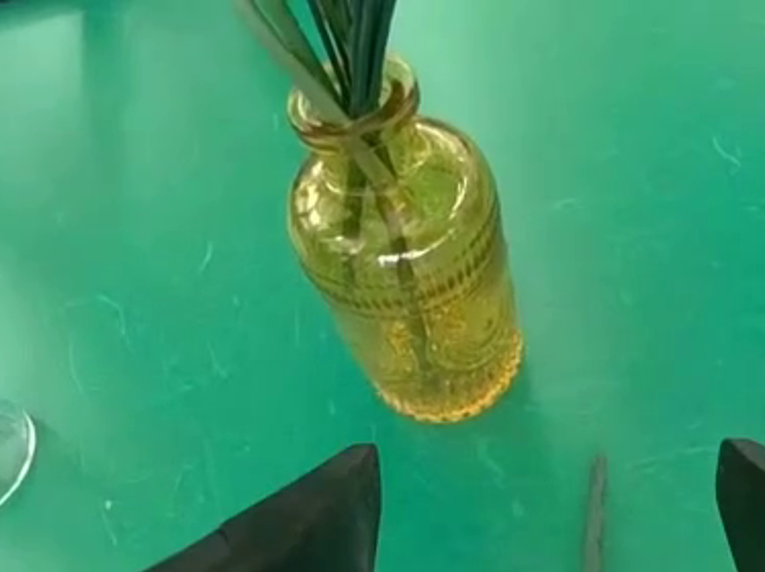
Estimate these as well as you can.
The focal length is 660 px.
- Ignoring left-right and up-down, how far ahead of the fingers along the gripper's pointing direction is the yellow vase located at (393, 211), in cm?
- 8.2 cm.
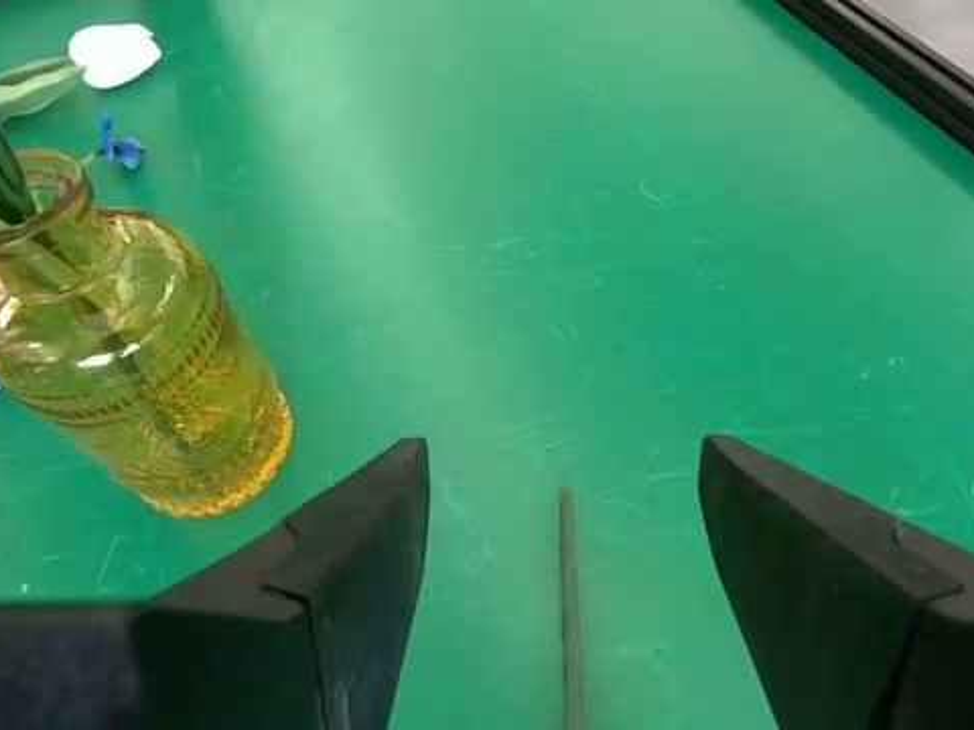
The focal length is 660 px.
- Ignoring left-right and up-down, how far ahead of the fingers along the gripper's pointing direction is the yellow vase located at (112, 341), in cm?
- 6.4 cm.
